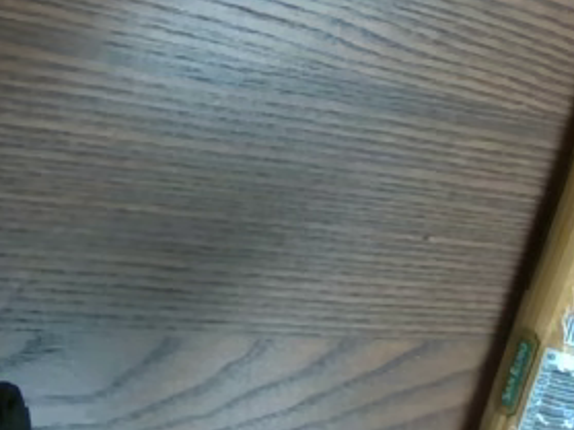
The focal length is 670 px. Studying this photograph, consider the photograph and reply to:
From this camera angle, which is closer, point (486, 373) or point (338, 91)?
point (338, 91)

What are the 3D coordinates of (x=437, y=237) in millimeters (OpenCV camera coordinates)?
(55, 8, 240)

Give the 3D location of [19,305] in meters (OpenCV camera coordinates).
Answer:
(-0.079, 0.027, 0.212)

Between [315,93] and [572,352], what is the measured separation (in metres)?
0.132

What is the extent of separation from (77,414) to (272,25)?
0.138m

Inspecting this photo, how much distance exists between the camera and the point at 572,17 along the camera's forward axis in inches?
9.03

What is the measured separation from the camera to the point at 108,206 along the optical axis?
210mm

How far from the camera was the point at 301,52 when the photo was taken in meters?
0.210

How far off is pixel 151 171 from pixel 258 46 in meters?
0.050

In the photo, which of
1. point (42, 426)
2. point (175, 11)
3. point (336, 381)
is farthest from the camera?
point (336, 381)

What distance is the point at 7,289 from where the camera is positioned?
21.0 centimetres

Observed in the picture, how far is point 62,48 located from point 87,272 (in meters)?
0.067

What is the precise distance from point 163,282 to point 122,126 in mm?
51

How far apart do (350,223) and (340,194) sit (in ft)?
0.037

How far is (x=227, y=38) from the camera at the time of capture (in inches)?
8.02

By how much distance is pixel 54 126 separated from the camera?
0.656 ft

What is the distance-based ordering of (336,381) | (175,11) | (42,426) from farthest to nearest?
1. (336,381)
2. (42,426)
3. (175,11)

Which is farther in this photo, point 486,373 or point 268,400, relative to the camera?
point 486,373

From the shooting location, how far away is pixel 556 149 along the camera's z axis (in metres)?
0.243

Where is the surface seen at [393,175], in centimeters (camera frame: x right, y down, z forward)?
(3.7, -1.4, 23.0)

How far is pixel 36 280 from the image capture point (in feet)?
0.692

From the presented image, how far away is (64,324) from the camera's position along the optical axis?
0.217 m
